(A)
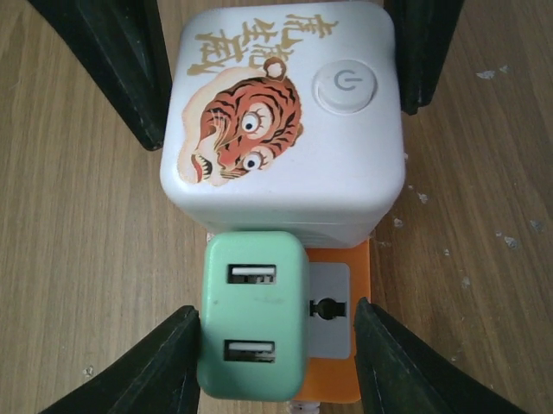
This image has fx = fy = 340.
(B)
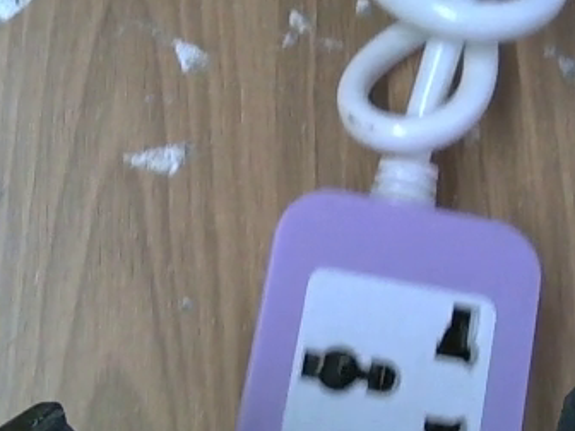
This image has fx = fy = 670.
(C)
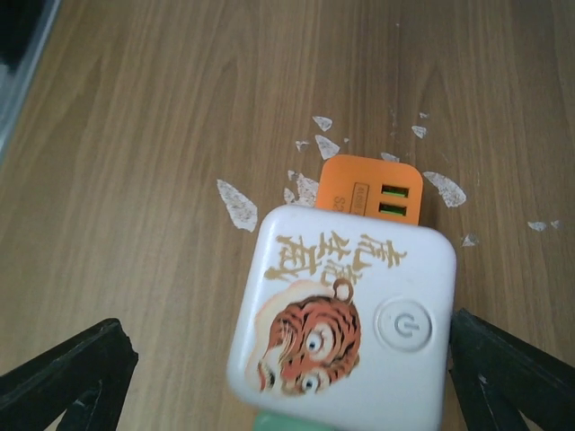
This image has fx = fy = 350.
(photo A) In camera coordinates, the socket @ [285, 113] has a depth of 77 millimeters.
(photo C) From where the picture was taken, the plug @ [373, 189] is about 167 millimeters away.
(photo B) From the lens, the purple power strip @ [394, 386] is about 115 millimeters away.
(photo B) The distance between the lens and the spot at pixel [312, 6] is 155 millimeters.
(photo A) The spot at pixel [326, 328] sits 119 millimeters from the camera.
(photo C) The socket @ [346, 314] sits 92 millimeters from the camera.
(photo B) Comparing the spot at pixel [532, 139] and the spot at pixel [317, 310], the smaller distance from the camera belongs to the spot at pixel [317, 310].
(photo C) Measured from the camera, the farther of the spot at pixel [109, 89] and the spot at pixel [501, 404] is the spot at pixel [109, 89].
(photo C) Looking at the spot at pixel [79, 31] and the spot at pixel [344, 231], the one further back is the spot at pixel [79, 31].
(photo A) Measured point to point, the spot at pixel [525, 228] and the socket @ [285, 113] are 141 millimeters apart.
